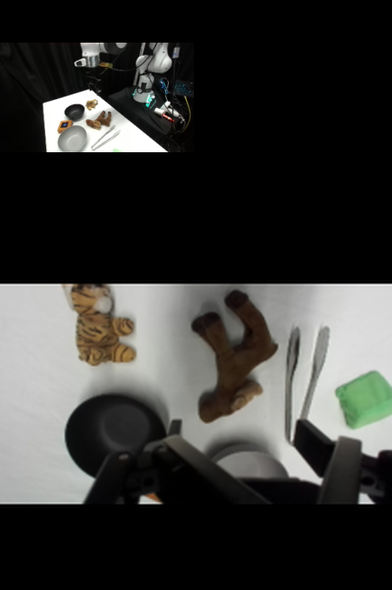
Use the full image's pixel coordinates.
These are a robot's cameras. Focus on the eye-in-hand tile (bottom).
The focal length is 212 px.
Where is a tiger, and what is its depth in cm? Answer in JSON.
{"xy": [98, 324], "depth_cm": 30.1}
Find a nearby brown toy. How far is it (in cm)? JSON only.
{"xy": [233, 356], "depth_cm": 34.2}
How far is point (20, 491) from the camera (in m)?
0.46
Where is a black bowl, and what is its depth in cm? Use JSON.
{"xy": [112, 433], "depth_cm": 42.2}
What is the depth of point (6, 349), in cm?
37.3
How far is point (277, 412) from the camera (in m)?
0.43
